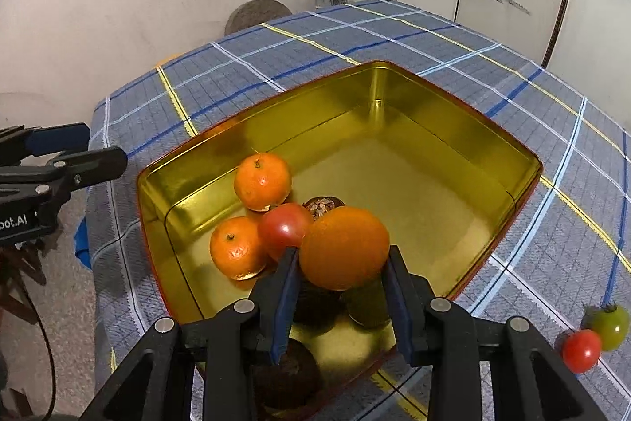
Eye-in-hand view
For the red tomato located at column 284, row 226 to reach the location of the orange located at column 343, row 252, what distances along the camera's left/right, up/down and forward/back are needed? 3.0cm right, then 0.3cm down, then 4.0cm back
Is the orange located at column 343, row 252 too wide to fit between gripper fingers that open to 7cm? no
